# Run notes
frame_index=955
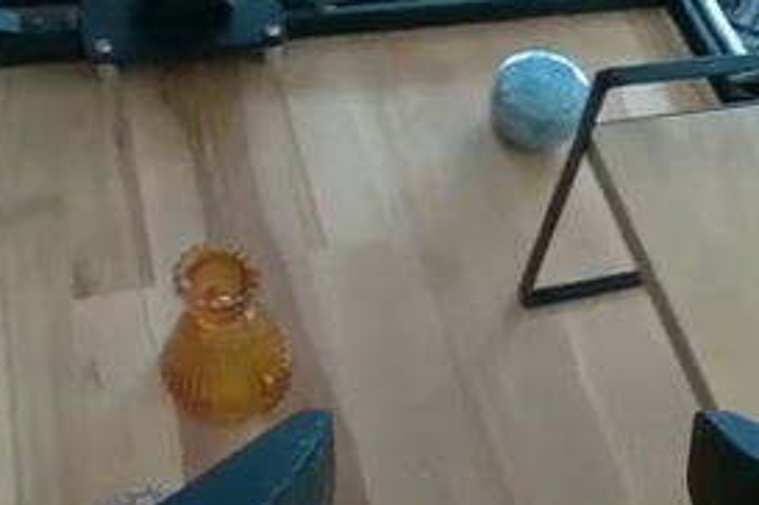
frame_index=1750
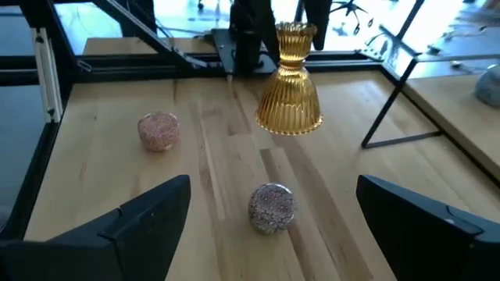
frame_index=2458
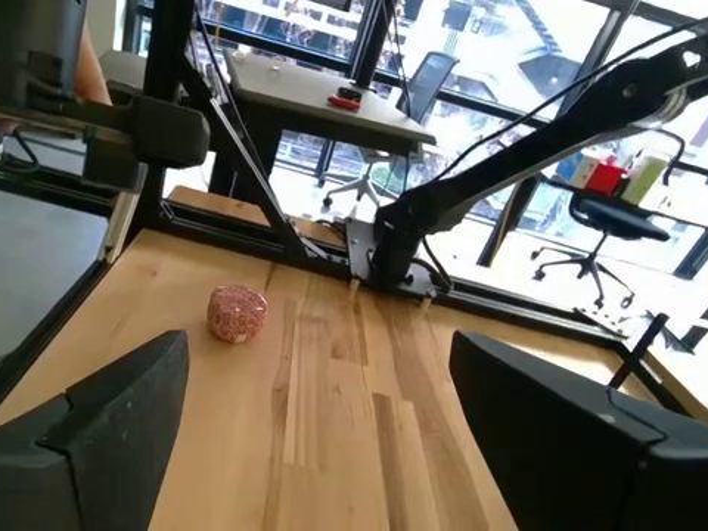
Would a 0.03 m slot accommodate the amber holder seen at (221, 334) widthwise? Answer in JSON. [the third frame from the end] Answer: {"result": false}
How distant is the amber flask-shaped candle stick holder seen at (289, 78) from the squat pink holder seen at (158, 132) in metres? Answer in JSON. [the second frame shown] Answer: {"result_m": 0.24}
